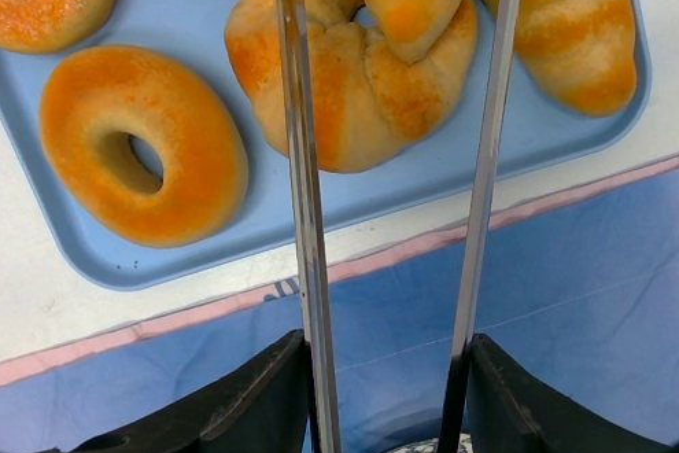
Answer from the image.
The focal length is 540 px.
For the blue tray at [100, 251] and the long roll, the object closer to the fingertips of the gripper is the long roll.
Increasing the gripper's distance from the curled croissant requires a lateral move to the right.
The answer for where the long roll is vertically in the image relative to the curled croissant is up.
